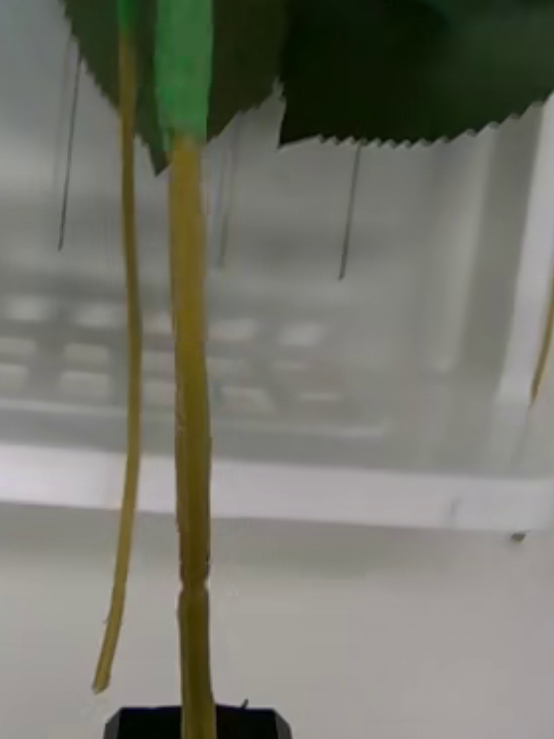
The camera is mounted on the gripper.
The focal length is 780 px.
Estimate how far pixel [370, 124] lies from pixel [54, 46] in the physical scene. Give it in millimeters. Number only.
121
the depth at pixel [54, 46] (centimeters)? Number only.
26.7
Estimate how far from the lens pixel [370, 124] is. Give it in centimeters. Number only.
22.8
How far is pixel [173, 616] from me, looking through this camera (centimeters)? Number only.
32.3
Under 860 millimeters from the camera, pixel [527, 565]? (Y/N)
Y
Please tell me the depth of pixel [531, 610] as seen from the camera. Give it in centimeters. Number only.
36.2
